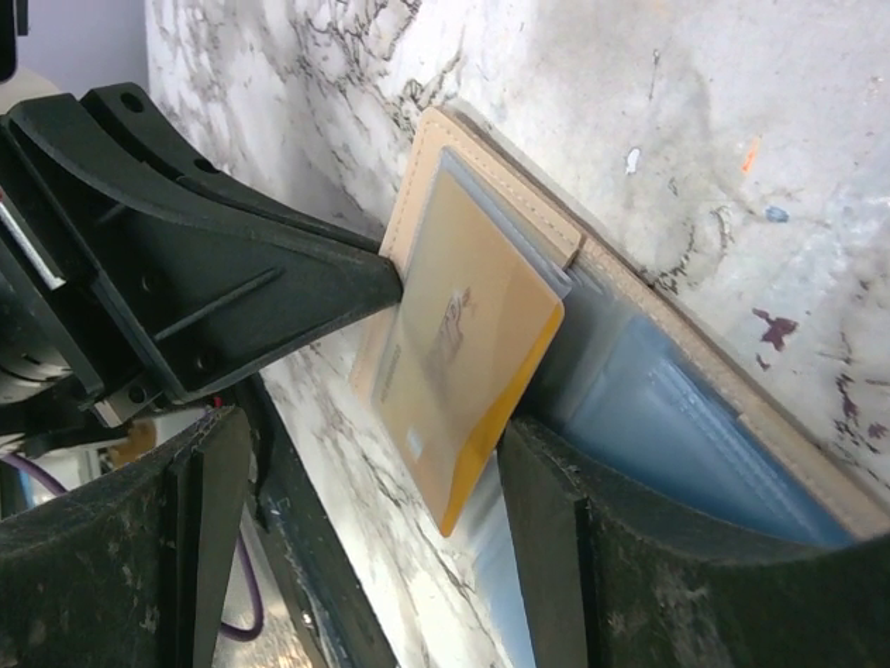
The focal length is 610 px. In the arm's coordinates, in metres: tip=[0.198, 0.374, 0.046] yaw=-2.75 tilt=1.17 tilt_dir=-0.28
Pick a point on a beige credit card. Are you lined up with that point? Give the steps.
Beige credit card: pixel (478, 320)
Where the gripper would land if lowered vertically: (453, 402)
Error right in the picture: about 0.011 m
Error up in the picture: about 0.024 m
Picture right, in the arm's axes = (cos(yaw), sin(yaw)) = (cos(-2.75), sin(-2.75)) = (-0.924, -0.382)
Picture up, in the arm's axes = (-sin(yaw), cos(yaw)) = (0.382, -0.924)
Move = error right * picture right + error up * picture up = 0.011 * (-0.924, -0.382) + 0.024 * (0.382, -0.924) = (-0.001, -0.026) m
Target = tip + move = (0.198, 0.374) + (-0.001, -0.026) = (0.197, 0.348) m
Distance to move = sqrt((-0.001)^2 + (-0.026)^2) = 0.026 m
Lined up (within 0.02 m)? 0.026 >= 0.02, so no
